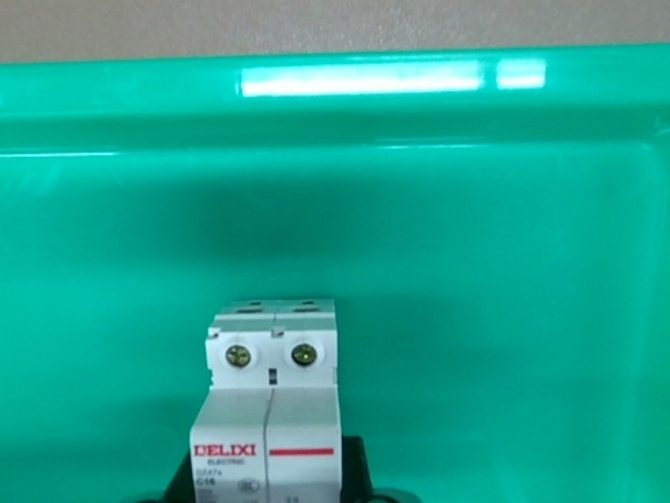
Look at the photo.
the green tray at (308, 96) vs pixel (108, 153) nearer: green tray at (308, 96)
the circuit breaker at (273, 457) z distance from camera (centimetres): 12.6
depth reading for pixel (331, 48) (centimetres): 16.8
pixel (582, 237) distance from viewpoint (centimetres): 17.9
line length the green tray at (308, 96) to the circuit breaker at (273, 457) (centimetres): 9.5
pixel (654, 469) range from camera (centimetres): 18.4
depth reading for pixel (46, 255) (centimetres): 18.0
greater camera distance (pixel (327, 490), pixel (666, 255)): pixel (666, 255)
